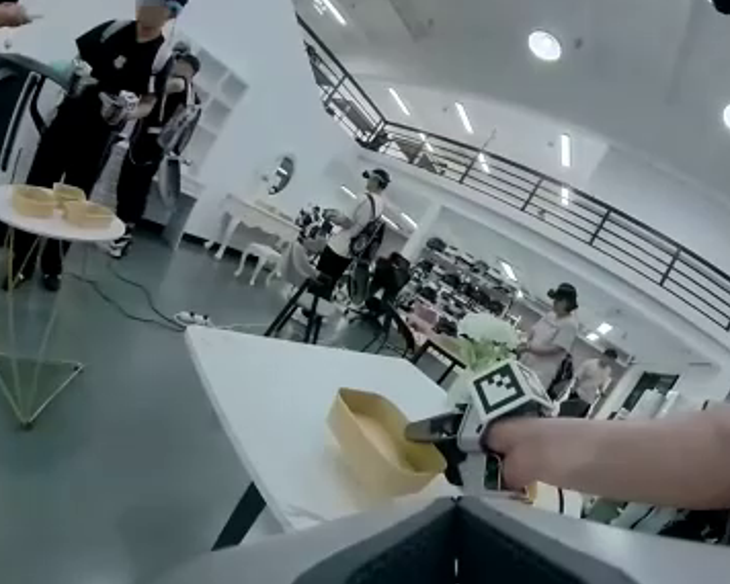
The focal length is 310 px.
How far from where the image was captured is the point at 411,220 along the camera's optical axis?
5323 mm

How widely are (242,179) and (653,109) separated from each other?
17.664 feet

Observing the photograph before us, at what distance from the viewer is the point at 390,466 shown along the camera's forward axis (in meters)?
0.332

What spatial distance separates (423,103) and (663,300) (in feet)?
17.425

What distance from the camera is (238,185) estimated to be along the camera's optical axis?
374.8 centimetres

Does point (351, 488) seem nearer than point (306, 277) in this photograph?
Yes

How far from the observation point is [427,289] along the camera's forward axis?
189.78 inches

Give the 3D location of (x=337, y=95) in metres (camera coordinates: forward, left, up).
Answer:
(5.428, 0.638, 3.529)

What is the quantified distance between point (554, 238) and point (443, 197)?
189.4 cm

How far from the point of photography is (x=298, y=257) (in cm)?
229.6

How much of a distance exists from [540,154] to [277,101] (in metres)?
3.986

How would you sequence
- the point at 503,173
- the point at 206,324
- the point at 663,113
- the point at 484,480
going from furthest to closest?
the point at 503,173, the point at 663,113, the point at 206,324, the point at 484,480

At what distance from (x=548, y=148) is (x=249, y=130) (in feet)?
14.329

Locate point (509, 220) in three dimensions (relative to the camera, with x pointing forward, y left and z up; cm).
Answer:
(425.8, -207.1, 113.6)

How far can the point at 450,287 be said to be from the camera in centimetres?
467.8

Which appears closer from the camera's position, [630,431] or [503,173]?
[630,431]

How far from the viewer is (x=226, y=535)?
0.577 meters

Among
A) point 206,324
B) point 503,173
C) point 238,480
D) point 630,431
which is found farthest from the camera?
point 503,173

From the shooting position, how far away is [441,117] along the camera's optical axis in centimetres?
546.5

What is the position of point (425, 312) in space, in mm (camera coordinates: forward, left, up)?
(4281, -831, -277)

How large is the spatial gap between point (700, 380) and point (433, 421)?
494.5cm

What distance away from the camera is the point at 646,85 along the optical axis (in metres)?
2.750

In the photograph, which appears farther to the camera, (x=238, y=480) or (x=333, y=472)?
(x=238, y=480)
